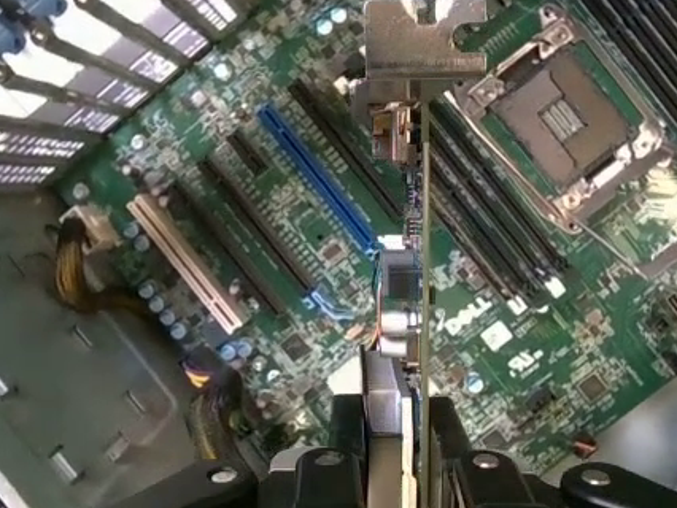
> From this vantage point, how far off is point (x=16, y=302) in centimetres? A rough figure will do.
26 centimetres
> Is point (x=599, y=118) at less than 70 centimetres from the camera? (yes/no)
yes
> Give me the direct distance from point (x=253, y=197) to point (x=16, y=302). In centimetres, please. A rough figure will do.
12 centimetres
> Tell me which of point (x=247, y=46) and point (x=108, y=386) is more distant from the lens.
point (x=247, y=46)
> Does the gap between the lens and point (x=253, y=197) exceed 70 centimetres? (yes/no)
no
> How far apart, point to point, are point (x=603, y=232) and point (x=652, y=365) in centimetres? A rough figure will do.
7 centimetres
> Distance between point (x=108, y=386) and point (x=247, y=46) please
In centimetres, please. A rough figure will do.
18 centimetres
